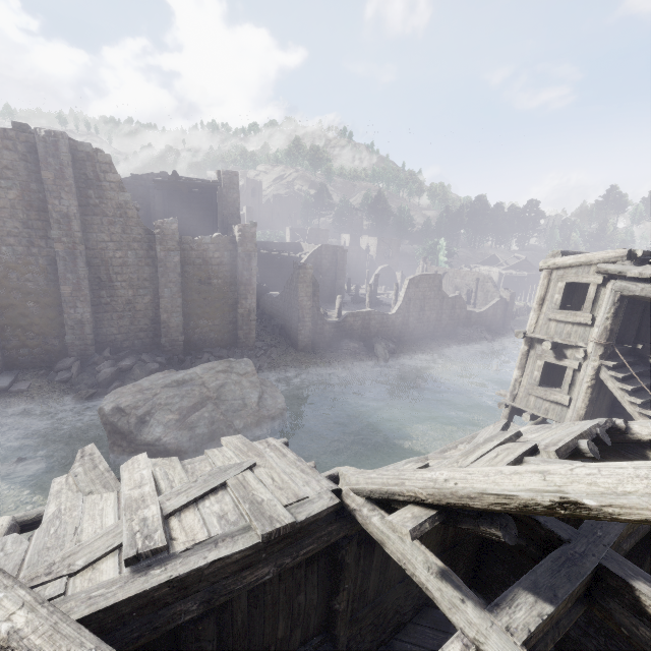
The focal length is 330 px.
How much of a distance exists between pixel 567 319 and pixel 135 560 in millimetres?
12931

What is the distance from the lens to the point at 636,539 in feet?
17.8

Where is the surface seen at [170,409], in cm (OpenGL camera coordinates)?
(-688, -372, -1443)

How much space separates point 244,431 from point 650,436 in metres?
14.6

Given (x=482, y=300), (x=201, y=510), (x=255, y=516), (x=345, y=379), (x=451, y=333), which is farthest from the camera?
(x=482, y=300)

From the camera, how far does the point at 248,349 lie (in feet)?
80.5

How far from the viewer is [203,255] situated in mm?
21891

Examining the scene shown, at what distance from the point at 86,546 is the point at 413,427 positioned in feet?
57.9

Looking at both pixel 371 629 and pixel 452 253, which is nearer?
pixel 371 629

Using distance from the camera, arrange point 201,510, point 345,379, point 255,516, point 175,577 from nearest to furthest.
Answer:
point 175,577, point 255,516, point 201,510, point 345,379

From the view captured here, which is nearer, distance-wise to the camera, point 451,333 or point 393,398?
point 393,398

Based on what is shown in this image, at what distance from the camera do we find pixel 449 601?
372 cm

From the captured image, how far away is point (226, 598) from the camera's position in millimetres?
4242

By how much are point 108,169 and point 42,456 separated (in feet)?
49.6

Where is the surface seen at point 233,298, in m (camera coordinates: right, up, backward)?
(-6.63, 1.94, -23.45)

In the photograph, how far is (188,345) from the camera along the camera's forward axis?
75.1ft

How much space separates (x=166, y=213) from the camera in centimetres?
2812

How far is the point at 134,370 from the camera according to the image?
1973 cm

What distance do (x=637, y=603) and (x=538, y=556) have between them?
1128 mm

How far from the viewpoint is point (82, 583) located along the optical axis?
3.64 metres

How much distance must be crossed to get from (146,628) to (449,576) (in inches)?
140

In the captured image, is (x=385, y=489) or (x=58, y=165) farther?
(x=58, y=165)

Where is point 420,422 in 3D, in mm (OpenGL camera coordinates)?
(5853, -5978, -20031)
